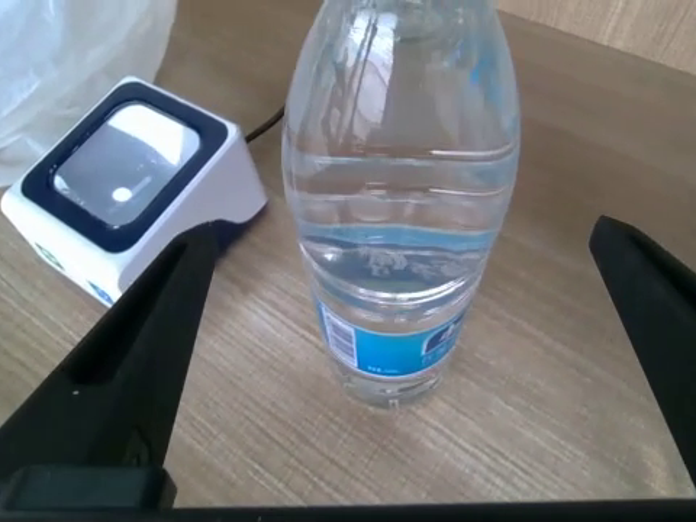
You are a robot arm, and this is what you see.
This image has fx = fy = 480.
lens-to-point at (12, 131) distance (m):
0.313
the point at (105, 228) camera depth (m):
0.244
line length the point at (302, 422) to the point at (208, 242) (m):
0.156
